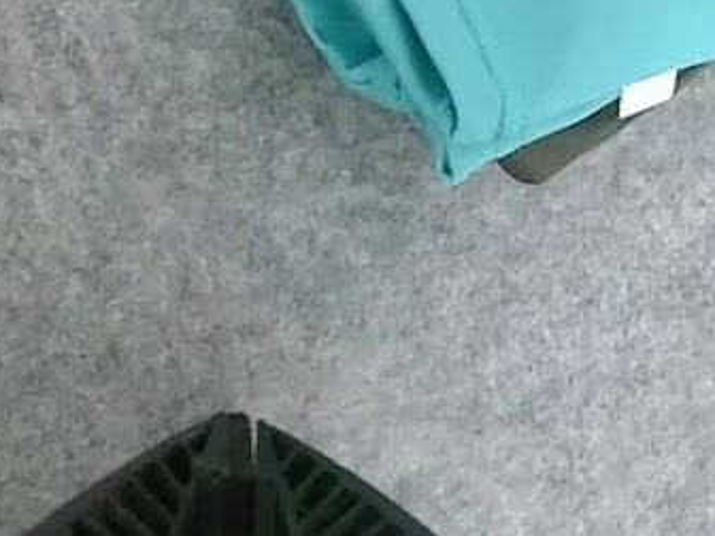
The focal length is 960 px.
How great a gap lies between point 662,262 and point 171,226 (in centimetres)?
13.2

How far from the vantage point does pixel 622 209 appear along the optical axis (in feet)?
0.853

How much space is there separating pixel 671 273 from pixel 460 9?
0.110m

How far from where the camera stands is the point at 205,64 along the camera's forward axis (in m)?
0.231

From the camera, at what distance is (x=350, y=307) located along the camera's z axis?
0.247 meters

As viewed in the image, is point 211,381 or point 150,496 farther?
point 211,381

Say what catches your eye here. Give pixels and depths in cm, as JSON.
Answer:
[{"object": "small white tag", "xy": [647, 94], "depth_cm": 21.9}]

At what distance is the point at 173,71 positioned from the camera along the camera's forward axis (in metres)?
0.230

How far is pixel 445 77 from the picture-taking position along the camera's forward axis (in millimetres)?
187

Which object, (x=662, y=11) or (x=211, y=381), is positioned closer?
(x=662, y=11)

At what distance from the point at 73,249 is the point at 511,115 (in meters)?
0.110

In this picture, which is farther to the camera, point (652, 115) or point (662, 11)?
point (652, 115)

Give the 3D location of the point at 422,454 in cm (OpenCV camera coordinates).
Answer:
(1.7, 5.0, 25.7)

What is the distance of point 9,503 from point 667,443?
17.8 centimetres

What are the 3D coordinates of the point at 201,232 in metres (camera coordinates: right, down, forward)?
(-0.039, -0.009, 0.237)

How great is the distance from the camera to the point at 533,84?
196 millimetres

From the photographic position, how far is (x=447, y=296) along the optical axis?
25.3 centimetres

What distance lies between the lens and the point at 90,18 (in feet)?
0.739
